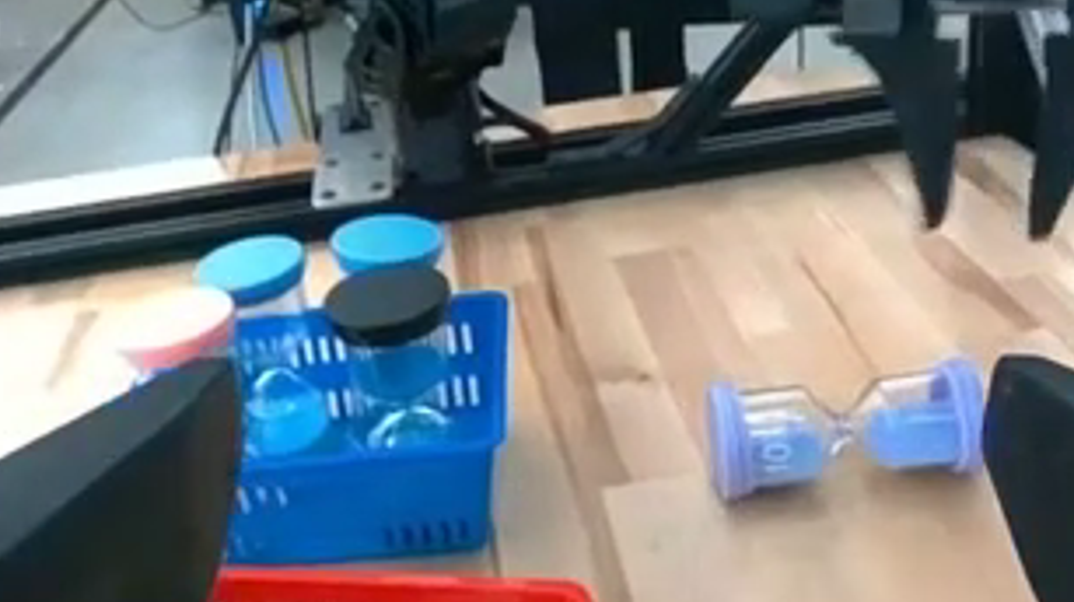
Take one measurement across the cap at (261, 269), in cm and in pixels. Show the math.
Actual size ≈ 4.2 cm
Edge pixels: (197, 282), (304, 261)
Size in the image = √((304 − 197)² + (282 − 261)²) = 109 px
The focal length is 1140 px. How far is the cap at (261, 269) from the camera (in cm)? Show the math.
Depth = focal length × actual size ÷ size in the image = 1140 × 4.2 ÷ 109 = 43.9 cm
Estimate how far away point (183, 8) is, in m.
4.709
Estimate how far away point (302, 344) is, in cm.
41.9
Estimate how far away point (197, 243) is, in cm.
69.5
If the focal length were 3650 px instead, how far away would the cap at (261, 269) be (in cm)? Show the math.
Depth = focal length × actual size ÷ size in the image = 3650 × 4.2 ÷ 109 = 140.6 cm
